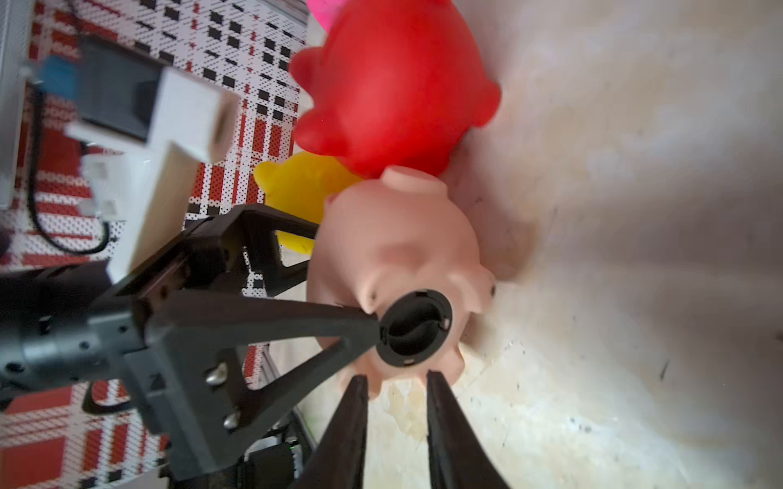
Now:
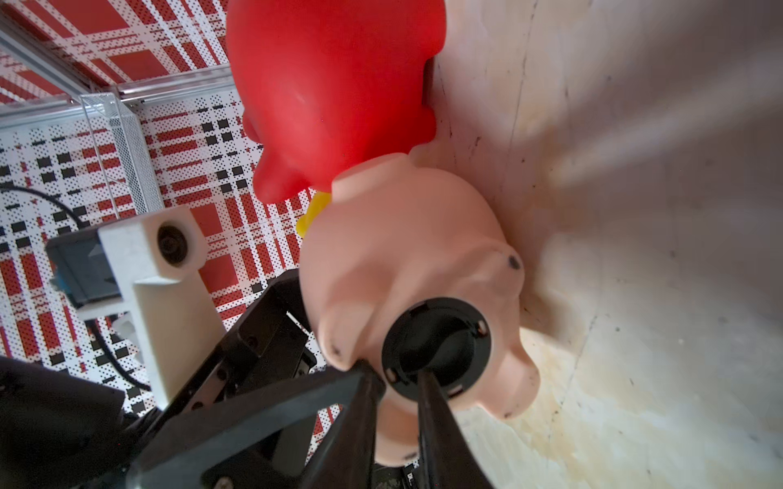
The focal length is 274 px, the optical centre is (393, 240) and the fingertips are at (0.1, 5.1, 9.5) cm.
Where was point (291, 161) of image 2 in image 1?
[347, 130]
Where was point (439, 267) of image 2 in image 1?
[448, 271]
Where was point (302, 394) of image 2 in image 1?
[325, 318]
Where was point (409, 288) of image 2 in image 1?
[425, 276]
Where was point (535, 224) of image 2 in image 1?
[497, 272]
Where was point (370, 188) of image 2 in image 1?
[416, 193]
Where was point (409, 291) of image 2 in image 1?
[424, 278]
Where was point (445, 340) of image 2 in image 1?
[421, 323]
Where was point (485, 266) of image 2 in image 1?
[474, 285]
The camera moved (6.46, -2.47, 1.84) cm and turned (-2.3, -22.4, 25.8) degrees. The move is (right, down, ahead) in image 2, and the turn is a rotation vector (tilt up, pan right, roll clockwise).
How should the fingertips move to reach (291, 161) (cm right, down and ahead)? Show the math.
Match in image 1: (347, 130)
Lens distortion: small
Without the rotation = (347, 130) rotated by (2.3, 22.4, -25.8) degrees = (406, 127)
Shift in x = 406 - 291 = 115 px
Pixels from centre = 406 - 393 = 13 px
Depth = (focal length · move right - pixels from centre · move ahead) / shift = (274 · 6.46 - 13 · 1.84) / 115 = (1770.04 - 23.92) / 115 = 1746.12 / 115 = 15.2 cm
Right of the camera ≈ -5.7 cm
Down from the camera ≈ -4.1 cm
From the fingertips = (right, down, depth) - fingertips = (-5.7, -4.1, 15.2) - (0.1, 5.1, 9.5) = (-5.8, -9.2, 5.7) cm
Would the fingertips close on that exact spot? no
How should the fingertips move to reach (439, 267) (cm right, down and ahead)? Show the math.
Match in image 1: (448, 271)
Lens distortion: small
Without the rotation = (448, 271) rotated by (2.3, 22.4, -25.8) degrees = (579, 206)
Shift in x = 579 - 439 = 140 px
Pixels from centre = 579 - 393 = 186 px
Depth = (focal length · move right - pixels from centre · move ahead) / shift = (274 · 6.46 - 186 · 1.84) / 140 = (1770.04 - 342.24) / 140 = 1427.8 / 140 = 10.2 cm
Right of the camera = (x - centre x) · depth / focal length = (439 - 393) · 10.2 / 274 = 1.7 cm
Down from the camera = (y - centre y) · depth / focal length = (267 - 240) · 10.2 / 274 = 1.0 cm
From the fingertips = (right, down, depth) - fingertips = (1.7, 1.0, 10.2) - (0.1, 5.1, 9.5) = (1.6, -4.1, 0.7) cm
Would the fingertips close on that exact spot? no
